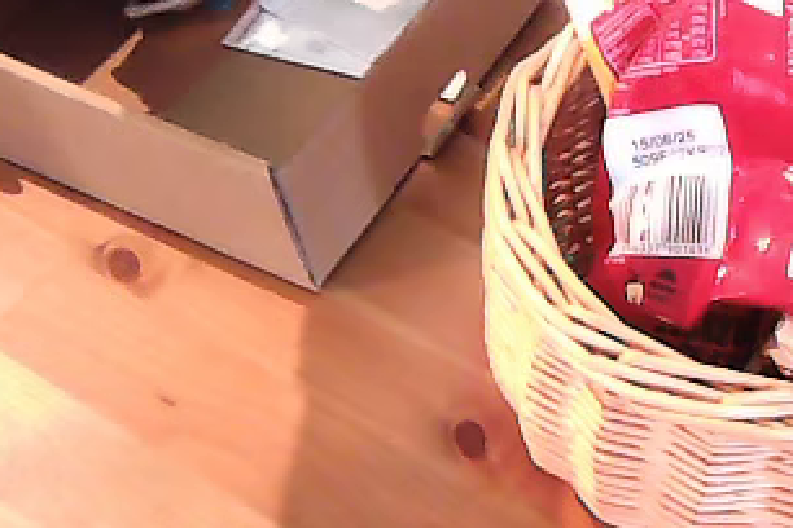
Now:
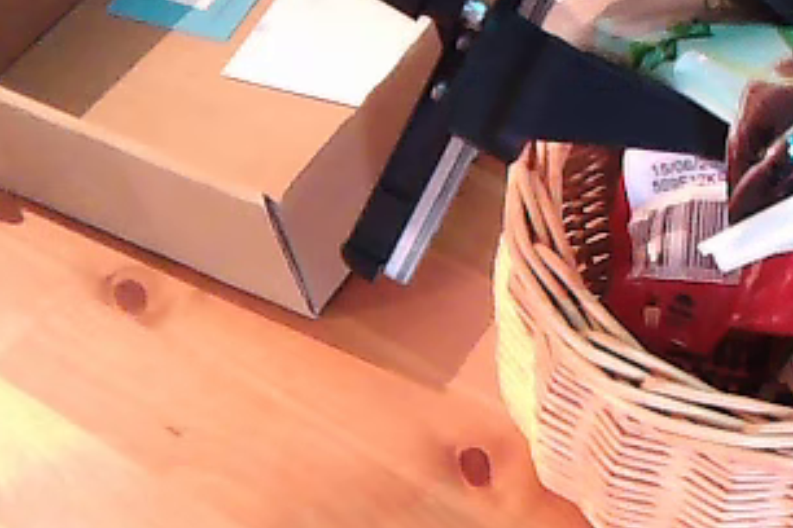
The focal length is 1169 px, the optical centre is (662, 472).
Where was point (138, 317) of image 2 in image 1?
[131, 286]
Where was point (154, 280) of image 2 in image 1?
[149, 250]
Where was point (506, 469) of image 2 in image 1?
[500, 443]
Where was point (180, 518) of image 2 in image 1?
[173, 490]
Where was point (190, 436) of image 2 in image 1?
[184, 407]
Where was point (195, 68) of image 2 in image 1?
[197, 38]
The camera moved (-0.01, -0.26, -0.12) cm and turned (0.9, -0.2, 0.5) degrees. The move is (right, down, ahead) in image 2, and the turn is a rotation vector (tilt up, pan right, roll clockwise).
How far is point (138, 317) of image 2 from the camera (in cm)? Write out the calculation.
In image 1: (131, 286)
Lens distortion: small
Without the rotation = (131, 286) rotated by (-0.9, 0.2, -0.5) degrees = (136, 310)
Disparity in y = 310 - 317 = -7 px, too small to triangulate
Depth ≈ 45.7 cm
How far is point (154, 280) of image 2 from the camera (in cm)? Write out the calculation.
In image 1: (149, 250)
Lens distortion: small
Without the rotation = (149, 250) rotated by (-0.9, 0.2, -0.5) degrees = (153, 274)
Disparity in y = 274 - 280 = -6 px, too small to triangulate
Depth ≈ 46.6 cm
